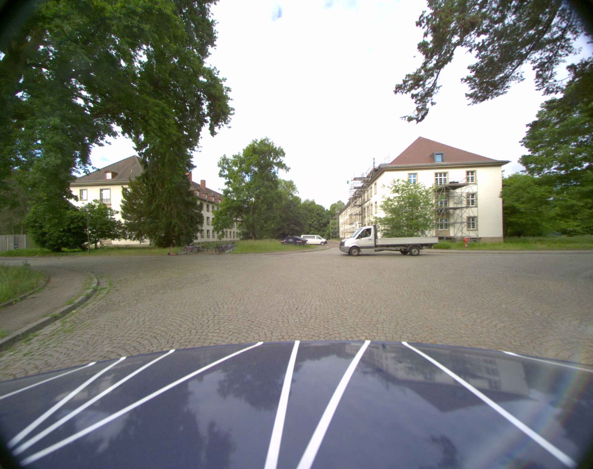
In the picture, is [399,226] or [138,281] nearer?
[138,281]

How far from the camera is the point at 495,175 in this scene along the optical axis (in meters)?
31.1

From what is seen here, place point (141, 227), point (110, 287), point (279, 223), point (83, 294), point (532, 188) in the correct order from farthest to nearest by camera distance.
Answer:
point (279, 223)
point (141, 227)
point (532, 188)
point (110, 287)
point (83, 294)

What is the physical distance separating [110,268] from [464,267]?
20816mm

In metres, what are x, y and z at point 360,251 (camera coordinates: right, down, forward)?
(4.67, 1.11, 15.49)

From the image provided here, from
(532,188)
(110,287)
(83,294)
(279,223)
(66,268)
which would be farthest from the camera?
(279,223)

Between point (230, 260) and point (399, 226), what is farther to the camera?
point (399, 226)

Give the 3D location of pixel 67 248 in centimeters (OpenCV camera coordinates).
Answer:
(-2665, 138, 2415)

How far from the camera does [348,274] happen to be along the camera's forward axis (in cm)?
924

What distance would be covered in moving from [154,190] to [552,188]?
147ft

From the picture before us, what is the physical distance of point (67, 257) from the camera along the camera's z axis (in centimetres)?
2258

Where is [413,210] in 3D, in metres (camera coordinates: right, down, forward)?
(15.19, -3.43, 27.21)

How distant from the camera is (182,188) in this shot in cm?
2655

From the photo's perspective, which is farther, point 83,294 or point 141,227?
point 141,227

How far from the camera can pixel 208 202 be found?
56008mm

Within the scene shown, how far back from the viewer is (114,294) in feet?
22.7

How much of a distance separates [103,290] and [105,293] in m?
0.43

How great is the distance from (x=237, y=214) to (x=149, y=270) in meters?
29.8

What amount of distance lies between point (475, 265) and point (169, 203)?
3087 cm

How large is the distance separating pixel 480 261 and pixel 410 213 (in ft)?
45.8

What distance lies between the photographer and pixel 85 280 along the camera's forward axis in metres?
9.13

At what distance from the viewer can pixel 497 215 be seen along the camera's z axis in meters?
31.0

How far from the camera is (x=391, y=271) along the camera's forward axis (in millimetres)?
9861
